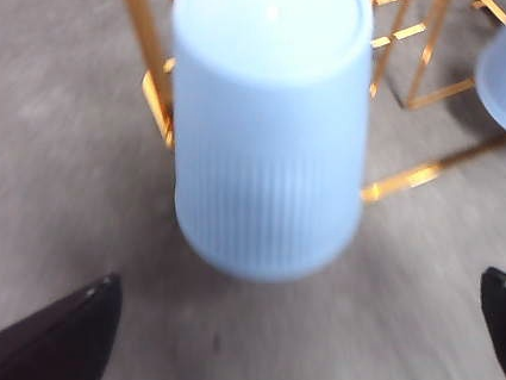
**Measure the sideways offset of the pale blue cup seen at 274,20 from the jaws. Report lengths in metres. Positive means right.**
-0.008

**What is the depth gap between the gripper fingertips and the pale blue cup seen at 274,20, along the approach direction only? Report lengths in metres.**
0.043

